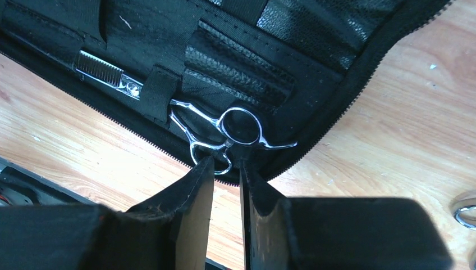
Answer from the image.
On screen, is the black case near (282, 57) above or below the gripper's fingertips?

above

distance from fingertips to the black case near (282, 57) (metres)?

0.070 metres

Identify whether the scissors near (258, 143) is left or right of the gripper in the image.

right

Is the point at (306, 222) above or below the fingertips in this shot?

below

